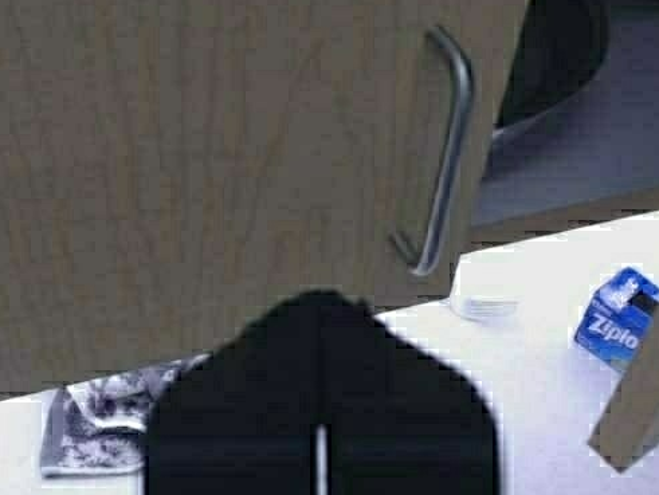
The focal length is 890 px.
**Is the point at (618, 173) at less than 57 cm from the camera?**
yep

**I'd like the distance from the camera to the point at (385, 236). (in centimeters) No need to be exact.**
about 36 cm

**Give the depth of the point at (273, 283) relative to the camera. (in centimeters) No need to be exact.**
about 36 cm

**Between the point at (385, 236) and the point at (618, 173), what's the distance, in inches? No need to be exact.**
about 5 in

